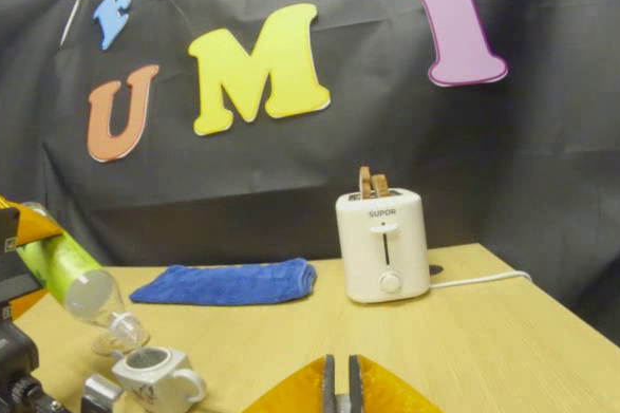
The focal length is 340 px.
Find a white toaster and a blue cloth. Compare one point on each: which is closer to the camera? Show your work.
White toaster: at (383, 247), depth ≈ 45.8 cm
Blue cloth: at (239, 284), depth ≈ 57.0 cm
Depths: 45.8 < 57.0
Closer: white toaster
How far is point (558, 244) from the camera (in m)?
0.591
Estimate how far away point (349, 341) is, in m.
0.367
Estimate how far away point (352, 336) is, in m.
0.379
